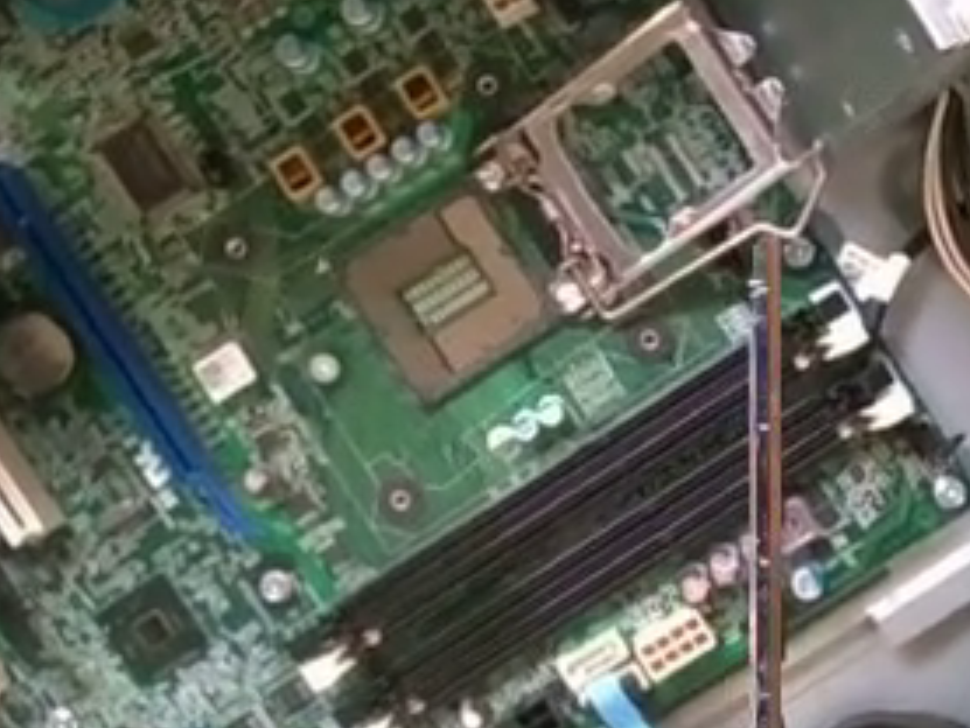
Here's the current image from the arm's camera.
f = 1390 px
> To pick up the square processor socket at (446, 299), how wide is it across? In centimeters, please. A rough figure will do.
4 cm
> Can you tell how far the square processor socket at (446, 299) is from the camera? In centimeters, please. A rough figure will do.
35 cm
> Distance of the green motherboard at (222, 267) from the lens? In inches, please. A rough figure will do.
14 in
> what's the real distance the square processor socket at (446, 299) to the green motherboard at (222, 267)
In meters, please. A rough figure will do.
0.06 m
